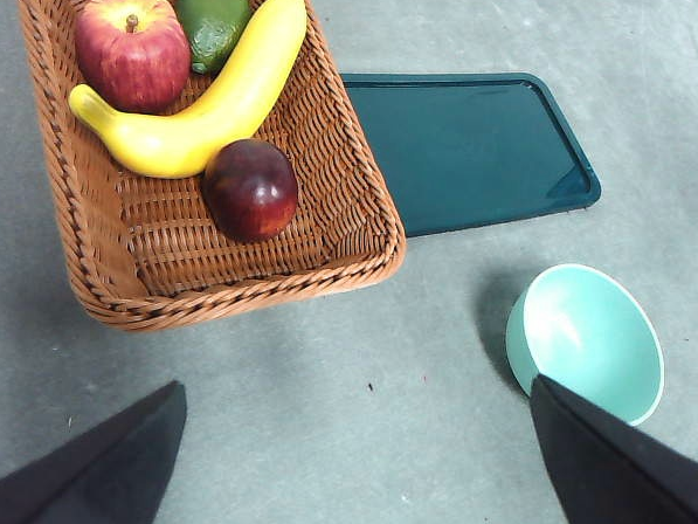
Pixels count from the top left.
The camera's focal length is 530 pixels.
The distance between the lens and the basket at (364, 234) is 14 inches.
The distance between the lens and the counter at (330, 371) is 14 inches.
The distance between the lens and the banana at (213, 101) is 14 inches.
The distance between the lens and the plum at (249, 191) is 13 inches.
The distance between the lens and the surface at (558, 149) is 21 inches.
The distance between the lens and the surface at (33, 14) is 13 inches.
